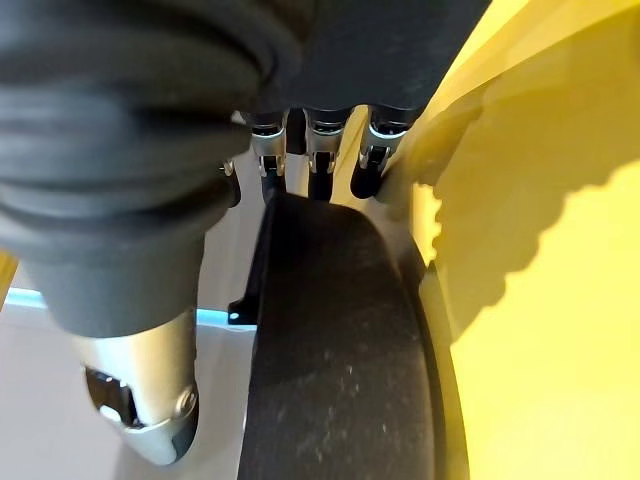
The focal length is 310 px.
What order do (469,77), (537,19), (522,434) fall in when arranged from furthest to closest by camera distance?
(469,77) > (537,19) > (522,434)

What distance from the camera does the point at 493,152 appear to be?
0.104 metres

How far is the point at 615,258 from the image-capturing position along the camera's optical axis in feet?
0.224

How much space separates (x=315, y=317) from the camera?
0.092 m

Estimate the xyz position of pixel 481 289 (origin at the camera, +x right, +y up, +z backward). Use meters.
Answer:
(0.052, -0.010, -0.094)

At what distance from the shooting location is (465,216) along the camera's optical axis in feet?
0.349

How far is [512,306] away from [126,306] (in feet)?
0.310

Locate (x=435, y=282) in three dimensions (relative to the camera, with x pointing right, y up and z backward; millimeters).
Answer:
(42, -9, -103)

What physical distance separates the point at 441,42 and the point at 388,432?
89 mm

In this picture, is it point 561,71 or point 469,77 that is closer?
point 561,71

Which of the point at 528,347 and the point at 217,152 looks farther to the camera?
the point at 528,347

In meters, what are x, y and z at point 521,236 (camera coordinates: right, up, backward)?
(0.060, 0.005, -0.089)

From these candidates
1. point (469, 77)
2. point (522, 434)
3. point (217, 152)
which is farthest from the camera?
point (469, 77)

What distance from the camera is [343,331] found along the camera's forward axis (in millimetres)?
90

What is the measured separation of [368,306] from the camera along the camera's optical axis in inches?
3.77

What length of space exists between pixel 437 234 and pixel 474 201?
0.051 ft

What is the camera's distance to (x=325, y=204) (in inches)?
4.84

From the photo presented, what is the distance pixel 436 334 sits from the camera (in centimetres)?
9.4

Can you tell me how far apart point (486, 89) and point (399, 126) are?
3.5cm

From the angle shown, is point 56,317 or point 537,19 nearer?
point 56,317

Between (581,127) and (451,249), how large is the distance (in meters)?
0.045

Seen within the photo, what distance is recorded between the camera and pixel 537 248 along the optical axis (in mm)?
84
